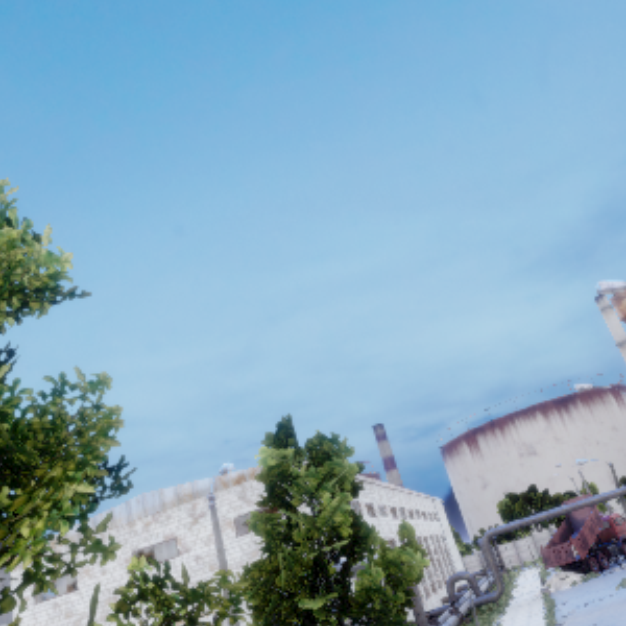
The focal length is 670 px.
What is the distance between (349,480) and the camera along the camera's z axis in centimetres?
2008

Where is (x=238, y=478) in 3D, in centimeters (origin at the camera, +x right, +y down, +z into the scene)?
(-416, 904, 3933)

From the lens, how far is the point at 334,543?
761 inches

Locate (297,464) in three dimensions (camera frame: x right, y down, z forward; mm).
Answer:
(-478, 4542, 21631)

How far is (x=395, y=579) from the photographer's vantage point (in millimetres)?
20287

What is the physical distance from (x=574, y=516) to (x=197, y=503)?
126 feet

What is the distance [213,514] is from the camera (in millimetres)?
26892

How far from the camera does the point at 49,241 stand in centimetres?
837

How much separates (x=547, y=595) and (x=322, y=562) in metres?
37.2

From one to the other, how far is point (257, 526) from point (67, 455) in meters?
14.1

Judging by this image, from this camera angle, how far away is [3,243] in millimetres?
7248

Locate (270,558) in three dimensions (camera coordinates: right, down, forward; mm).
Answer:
(-1138, 6412, 19016)

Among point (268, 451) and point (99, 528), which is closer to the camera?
point (99, 528)

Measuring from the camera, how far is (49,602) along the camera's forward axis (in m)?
41.1

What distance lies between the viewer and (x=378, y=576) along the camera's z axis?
18908 millimetres

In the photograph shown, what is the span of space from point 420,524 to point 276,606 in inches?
2257

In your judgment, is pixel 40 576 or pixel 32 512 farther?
pixel 40 576

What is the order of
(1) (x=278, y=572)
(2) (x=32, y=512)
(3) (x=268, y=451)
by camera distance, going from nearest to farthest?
(2) (x=32, y=512)
(1) (x=278, y=572)
(3) (x=268, y=451)

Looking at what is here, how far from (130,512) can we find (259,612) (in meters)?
24.7

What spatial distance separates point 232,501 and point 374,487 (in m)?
20.3

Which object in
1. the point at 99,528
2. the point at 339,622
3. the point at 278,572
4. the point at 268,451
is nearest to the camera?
the point at 99,528

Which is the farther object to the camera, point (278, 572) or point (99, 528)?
point (278, 572)

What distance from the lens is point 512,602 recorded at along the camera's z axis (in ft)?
188
